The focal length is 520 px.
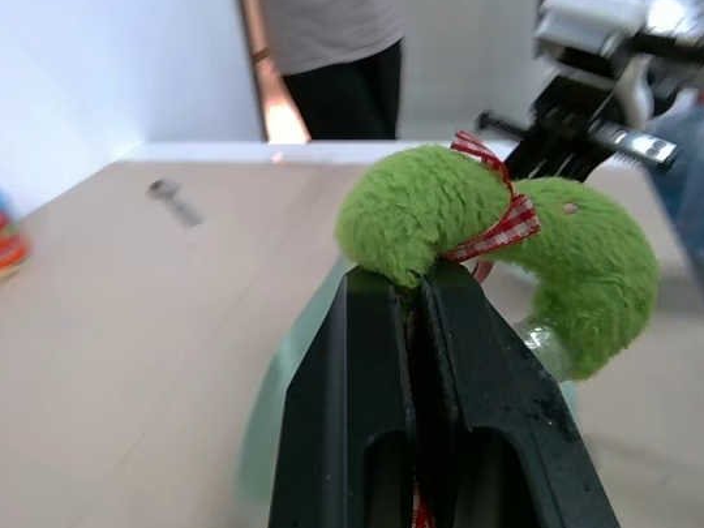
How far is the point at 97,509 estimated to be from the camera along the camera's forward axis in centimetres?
30.3

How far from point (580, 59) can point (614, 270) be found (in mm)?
165

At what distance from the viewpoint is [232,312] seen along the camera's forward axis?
1.478 feet

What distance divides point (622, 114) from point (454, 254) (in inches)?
7.83

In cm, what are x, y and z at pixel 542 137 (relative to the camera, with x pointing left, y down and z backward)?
(-9.7, -6.4, -25.8)

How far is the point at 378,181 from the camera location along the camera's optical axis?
0.093m

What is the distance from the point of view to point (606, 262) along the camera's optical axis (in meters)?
0.106

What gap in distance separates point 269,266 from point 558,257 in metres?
0.420

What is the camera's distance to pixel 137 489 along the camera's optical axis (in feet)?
1.022

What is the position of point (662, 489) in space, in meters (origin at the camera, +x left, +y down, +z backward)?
(-0.166, 0.121, -0.276)

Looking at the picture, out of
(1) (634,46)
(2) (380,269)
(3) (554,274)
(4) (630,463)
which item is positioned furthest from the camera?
(4) (630,463)

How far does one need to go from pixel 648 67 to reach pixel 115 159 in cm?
80.9

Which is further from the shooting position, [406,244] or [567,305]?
[567,305]

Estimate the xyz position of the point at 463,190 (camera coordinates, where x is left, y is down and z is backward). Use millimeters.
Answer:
(-20, -13, -93)

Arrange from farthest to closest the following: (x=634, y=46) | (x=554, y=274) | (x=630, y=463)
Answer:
1. (x=630, y=463)
2. (x=634, y=46)
3. (x=554, y=274)

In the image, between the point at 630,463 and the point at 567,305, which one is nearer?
the point at 567,305

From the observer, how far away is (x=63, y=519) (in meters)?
0.299

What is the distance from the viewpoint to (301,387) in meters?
0.067

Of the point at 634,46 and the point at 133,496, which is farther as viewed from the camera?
the point at 133,496

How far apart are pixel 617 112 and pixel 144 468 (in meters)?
0.336

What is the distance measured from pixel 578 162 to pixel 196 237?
431 millimetres

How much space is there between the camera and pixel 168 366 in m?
0.400

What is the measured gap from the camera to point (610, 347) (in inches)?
4.43
